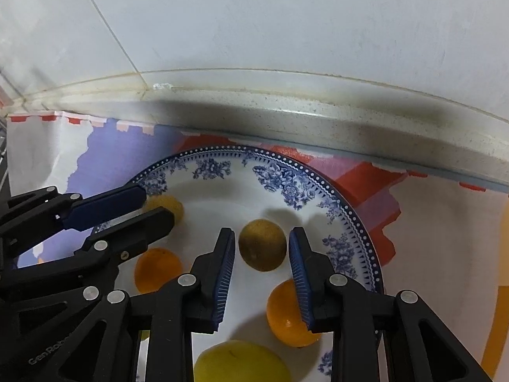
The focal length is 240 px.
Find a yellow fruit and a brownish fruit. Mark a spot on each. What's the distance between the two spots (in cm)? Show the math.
Yellow fruit: at (243, 374), depth ~ 7.6 cm
Brownish fruit: at (263, 244), depth ~ 10.8 cm
Gap across the image ~ 5.5 cm
Depth gap = 10.8 - 7.6 = 3.2 cm
Total distance = sqrt(gap across the image**2 + depth gap**2) = sqrt(5.5**2 + 3.2**2) = 6.4 cm
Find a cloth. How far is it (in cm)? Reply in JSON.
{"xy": [454, 233], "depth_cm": 11.8}
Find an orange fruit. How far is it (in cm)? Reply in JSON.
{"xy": [288, 315], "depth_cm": 10.0}
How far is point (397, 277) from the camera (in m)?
0.119
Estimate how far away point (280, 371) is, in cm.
8.1
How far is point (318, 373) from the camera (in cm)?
9.6
